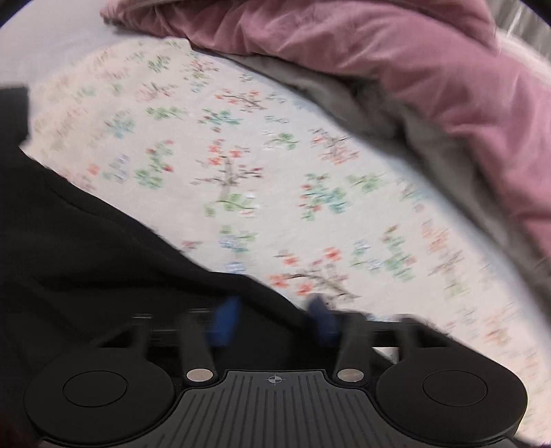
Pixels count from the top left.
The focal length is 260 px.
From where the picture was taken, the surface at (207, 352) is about 0.067 m away.
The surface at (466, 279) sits 0.191 m from the camera.
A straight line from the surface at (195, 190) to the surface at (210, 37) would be 0.318 m long.
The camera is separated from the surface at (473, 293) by 0.185 m.
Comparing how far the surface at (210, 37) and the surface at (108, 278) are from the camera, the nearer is the surface at (108, 278).
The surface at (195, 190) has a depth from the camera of 0.168 m.
